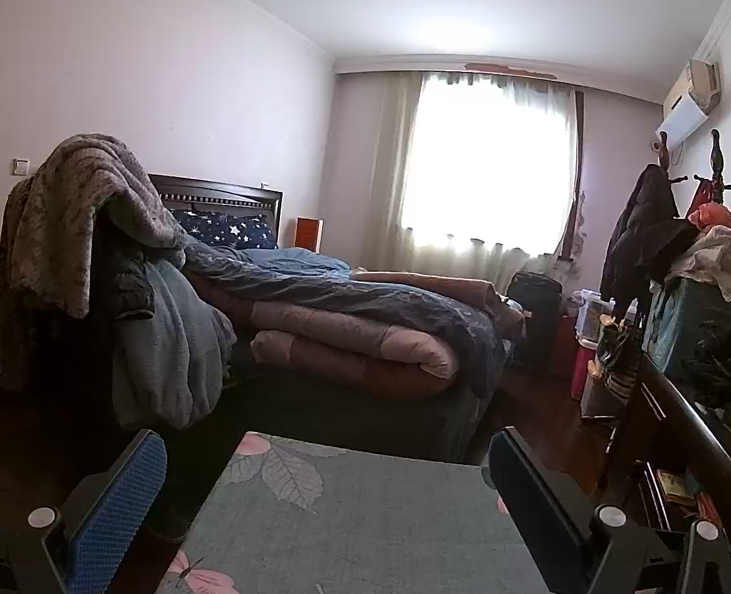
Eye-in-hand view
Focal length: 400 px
What is the depth value of the grey-green rug seen at (371, 554)?
Around 0.43 m.
What is the depth value of the surface at (94, 308)?
Around 0.66 m.
What is the depth value of the surface at (560, 382)?
Around 2.81 m.
What is the depth value of the surface at (533, 218)?
Around 3.11 m.
What is the depth value of the surface at (143, 100)?
Around 1.95 m.
What is the depth value of the surface at (522, 259)?
Around 3.18 m.
between the surface at (233, 240) and the surface at (252, 384) which is further from camera
The surface at (233, 240).
Give an estimate of the distance between the surface at (560, 382) and the grey-green rug seen at (371, 554).
Around 2.85 m.
